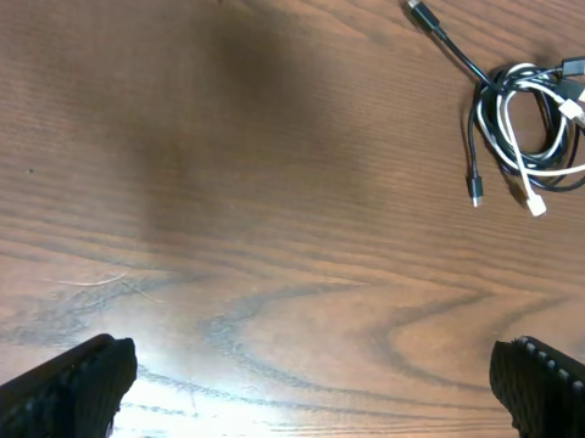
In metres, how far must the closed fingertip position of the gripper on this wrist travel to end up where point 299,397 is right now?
0.187

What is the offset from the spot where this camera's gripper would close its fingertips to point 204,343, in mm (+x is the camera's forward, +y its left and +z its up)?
(154, 59, -44)

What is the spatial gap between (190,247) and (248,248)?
36 millimetres

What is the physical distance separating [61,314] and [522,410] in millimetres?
234

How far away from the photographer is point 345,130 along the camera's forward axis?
28.1cm

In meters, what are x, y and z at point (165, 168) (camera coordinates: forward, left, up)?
(0.250, 0.078, 0.031)

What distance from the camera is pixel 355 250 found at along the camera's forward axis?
0.912ft

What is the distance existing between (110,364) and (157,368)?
0.163 metres

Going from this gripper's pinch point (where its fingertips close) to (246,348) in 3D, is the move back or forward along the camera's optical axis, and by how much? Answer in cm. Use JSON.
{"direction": "forward", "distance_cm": 16.1}

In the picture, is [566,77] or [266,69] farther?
[566,77]

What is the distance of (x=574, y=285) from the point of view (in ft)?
1.075

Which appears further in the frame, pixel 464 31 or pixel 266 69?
pixel 464 31

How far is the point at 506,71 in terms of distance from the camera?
0.304 meters

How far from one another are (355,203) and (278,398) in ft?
0.462

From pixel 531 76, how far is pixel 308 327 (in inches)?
10.42

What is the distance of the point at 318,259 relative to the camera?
10.66 inches

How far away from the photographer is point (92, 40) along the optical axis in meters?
0.244

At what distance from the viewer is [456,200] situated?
0.302m

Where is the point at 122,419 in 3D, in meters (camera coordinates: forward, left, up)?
(0.236, 0.099, -0.117)

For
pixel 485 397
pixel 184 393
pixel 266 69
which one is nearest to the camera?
pixel 184 393

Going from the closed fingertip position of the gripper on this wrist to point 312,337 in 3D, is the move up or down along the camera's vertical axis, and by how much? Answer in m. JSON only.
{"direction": "down", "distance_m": 0.046}

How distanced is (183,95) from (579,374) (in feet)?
0.809

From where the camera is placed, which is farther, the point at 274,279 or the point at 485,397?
the point at 485,397

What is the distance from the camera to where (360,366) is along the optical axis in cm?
27.4

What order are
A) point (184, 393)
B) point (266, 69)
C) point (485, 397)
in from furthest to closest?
1. point (485, 397)
2. point (266, 69)
3. point (184, 393)

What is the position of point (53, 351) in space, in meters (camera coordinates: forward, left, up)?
(0.229, 0.134, -0.074)

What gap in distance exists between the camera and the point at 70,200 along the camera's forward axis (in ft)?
0.775
